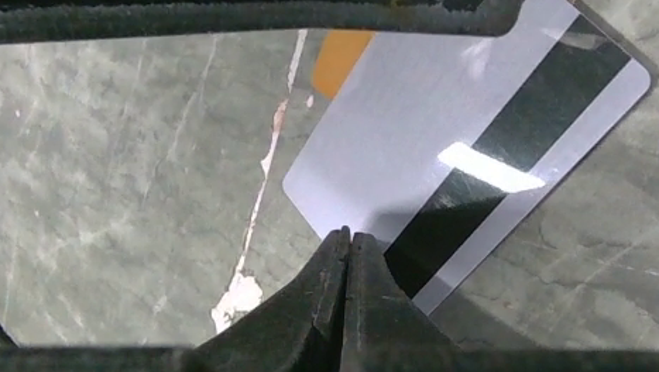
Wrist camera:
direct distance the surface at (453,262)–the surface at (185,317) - 11.1 cm
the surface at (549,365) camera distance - 3.2 cm
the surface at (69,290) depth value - 26.8 cm
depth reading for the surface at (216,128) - 18.8 cm
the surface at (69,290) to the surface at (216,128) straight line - 12.6 cm
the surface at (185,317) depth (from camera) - 21.4 cm
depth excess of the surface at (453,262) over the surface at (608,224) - 2.5 cm
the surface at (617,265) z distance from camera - 11.4 cm
